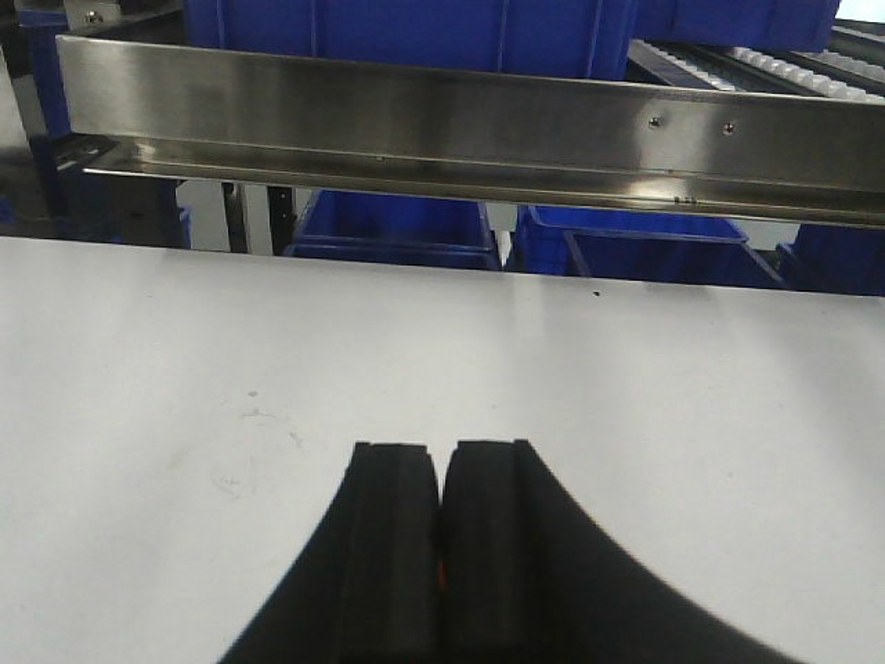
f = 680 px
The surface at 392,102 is 147 millimetres above the work surface.
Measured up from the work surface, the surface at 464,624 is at 262 millimetres.
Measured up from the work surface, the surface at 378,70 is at 168 millimetres.
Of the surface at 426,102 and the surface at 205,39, the surface at 426,102 is lower.
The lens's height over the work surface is 337 millimetres.
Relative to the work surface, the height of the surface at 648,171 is 108 millimetres.
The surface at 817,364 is 0 millimetres above the work surface.
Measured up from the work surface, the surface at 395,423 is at 0 millimetres.
